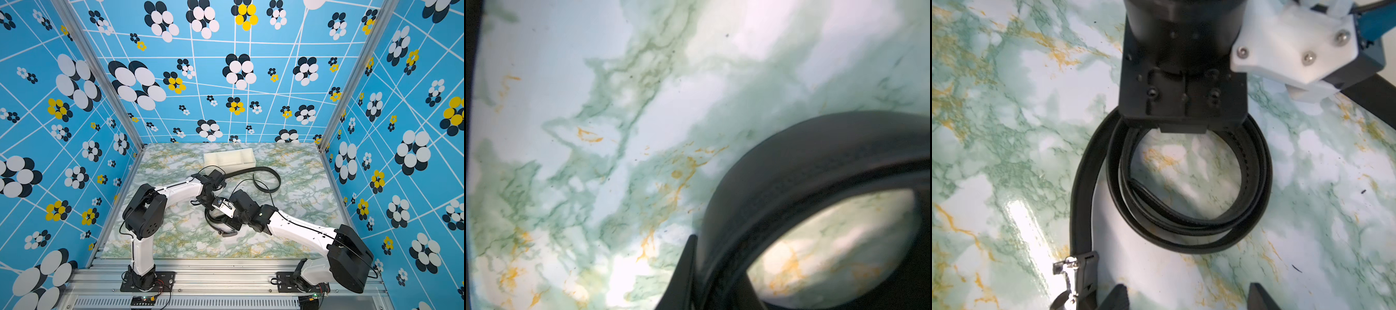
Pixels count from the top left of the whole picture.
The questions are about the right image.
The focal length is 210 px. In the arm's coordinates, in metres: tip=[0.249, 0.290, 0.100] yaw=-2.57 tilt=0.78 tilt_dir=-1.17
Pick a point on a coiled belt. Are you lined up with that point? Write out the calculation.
Coiled belt: pixel (1181, 233)
Where the gripper would land if it went straight down: (1165, 272)
Offset right in the image: about 0.010 m
Offset up in the image: about 0.028 m
Image right, in the arm's axes = (cos(yaw), sin(yaw)) = (cos(-2.57), sin(-2.57)) = (-0.841, -0.541)
Image up, in the arm's axes = (-sin(yaw), cos(yaw)) = (0.541, -0.841)
Move = offset right * image right + offset up * image up = 0.010 * (-0.841, -0.541) + 0.028 * (0.541, -0.841) = (0.007, -0.029) m
New position = tip + move = (0.249, 0.290) + (0.007, -0.029) = (0.256, 0.261) m
Distance to move = sqrt(0.007^2 + (-0.029)^2) = 0.030 m
Lined up (within 0.02 m)? 0.030 >= 0.02, so no
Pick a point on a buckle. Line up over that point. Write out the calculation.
Buckle: pixel (1069, 297)
Where the gripper would land if it went straight down: (1165, 272)
Offset right in the image: about -0.069 m
Offset up in the image: about -0.013 m
Image right, in the arm's axes = (cos(yaw), sin(yaw)) = (cos(-2.57), sin(-2.57)) = (-0.841, -0.541)
Image up, in the arm's axes = (-sin(yaw), cos(yaw)) = (0.541, -0.841)
Move = offset right * image right + offset up * image up = -0.069 * (-0.841, -0.541) + (-0.013) * (0.541, -0.841) = (0.051, 0.048) m
New position = tip + move = (0.249, 0.290) + (0.051, 0.048) = (0.300, 0.338) m
Distance to move = sqrt(0.051^2 + 0.048^2) = 0.070 m
Lined up before moving (within 0.02 m)? 0.070 >= 0.02, so no
